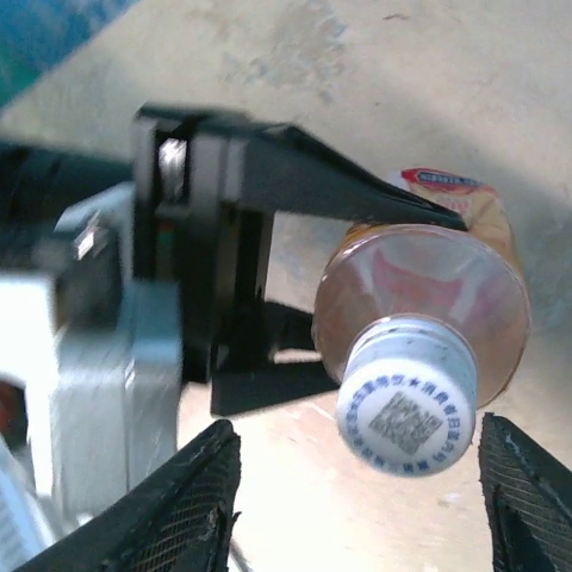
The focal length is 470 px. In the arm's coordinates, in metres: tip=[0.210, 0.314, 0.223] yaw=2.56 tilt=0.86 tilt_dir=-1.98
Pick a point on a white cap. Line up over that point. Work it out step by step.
White cap: at (406, 402)
Where the gripper would land: (364, 443)
Error right in the picture ≈ 0.010 m
Error up in the picture ≈ 0.008 m
Picture right, in the arm's axes = (cos(yaw), sin(yaw)) = (cos(2.56), sin(2.56)) = (-0.836, 0.549)
Picture up, in the arm's axes = (-sin(yaw), cos(yaw)) = (-0.549, -0.836)
Move = error right × picture right + error up × picture up = 0.010 × (-0.836, 0.549) + 0.008 × (-0.549, -0.836) = (-0.013, -0.001) m
Goal = tip + move = (0.210, 0.314) + (-0.013, -0.001) = (0.197, 0.313) m
Length of the move = √((-0.013)² + (-0.001)²) = 0.013 m
Lined up before the move (within 0.02 m)? 0.013 < 0.02, so yes
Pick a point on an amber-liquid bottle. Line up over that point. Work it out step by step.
Amber-liquid bottle: at (422, 322)
Where the gripper would land: (364, 443)
Error right in the picture ≈ 0.013 m
Error up in the picture ≈ 0.027 m
Picture right, in the arm's axes = (cos(yaw), sin(yaw)) = (cos(2.56), sin(2.56)) = (-0.836, 0.549)
Picture up, in the arm's axes = (-sin(yaw), cos(yaw)) = (-0.549, -0.836)
Move = error right × picture right + error up × picture up = 0.013 × (-0.836, 0.549) + 0.027 × (-0.549, -0.836) = (-0.026, -0.015) m
Goal = tip + move = (0.210, 0.314) + (-0.026, -0.015) = (0.184, 0.299) m
Length of the move = √((-0.026)² + (-0.015)²) = 0.030 m
Lined up before the move (within 0.02 m)? 0.030 ≥ 0.02, so no
